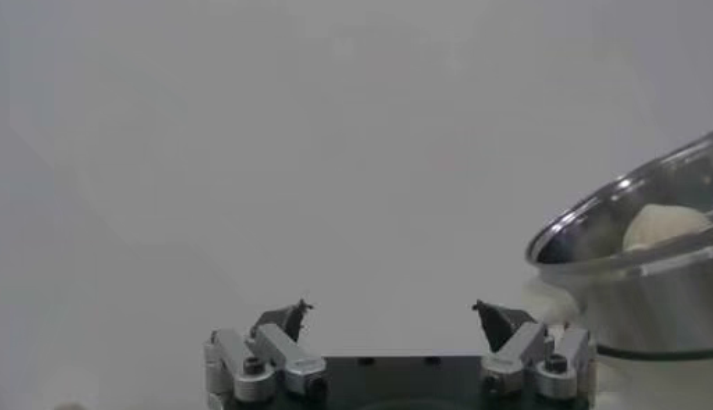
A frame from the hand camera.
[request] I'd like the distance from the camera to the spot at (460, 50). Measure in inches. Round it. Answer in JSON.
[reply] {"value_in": 22}
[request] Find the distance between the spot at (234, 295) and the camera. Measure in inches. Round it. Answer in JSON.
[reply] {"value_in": 24}
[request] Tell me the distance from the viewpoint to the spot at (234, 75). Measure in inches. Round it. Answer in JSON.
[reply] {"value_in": 23}
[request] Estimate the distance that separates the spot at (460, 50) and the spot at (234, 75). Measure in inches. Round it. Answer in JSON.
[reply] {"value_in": 11}
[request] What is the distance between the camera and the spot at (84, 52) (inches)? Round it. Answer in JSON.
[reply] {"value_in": 24}
